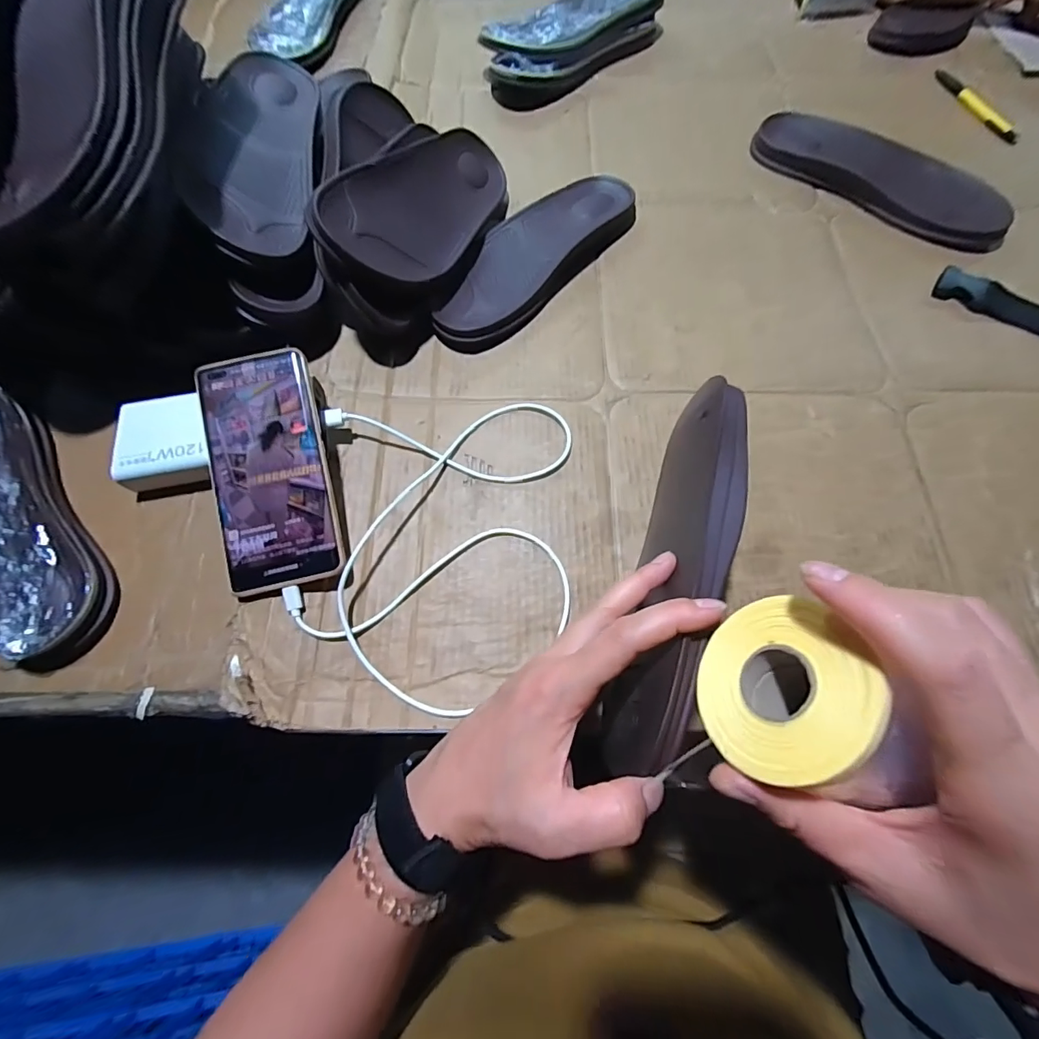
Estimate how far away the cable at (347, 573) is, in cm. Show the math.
Edge pixels: (471, 422), (469, 714)
Actual size across the view ≈ 20.9 cm
Size in pixels = √((471 - 469)² + (714 - 422)²) = 292 px
Focal length ≈ 470 px
Depth = focal length × actual size / size in pixels = 470 × 20.9 / 292 = 33.6 cm
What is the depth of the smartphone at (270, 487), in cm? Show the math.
Edge pixels: (252, 356), (296, 585)
Actual size across the view ≈ 16.2 cm
Size in pixels = √((296 - 252)² + (585 - 356)²) = 233 px
Depth = focal length × actual size / size in pixels = 470 × 16.2 / 233 = 32.7 cm
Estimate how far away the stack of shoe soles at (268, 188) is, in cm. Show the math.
Edge pixels: (244, 52), (268, 340)
Actual size across the view ≈ 25.2 cm
Size in pixels = √((268 - 244)² + (340 - 52)²) = 289 px
Depth = focal length × actual size / size in pixels = 470 × 25.2 / 289 = 41.0 cm
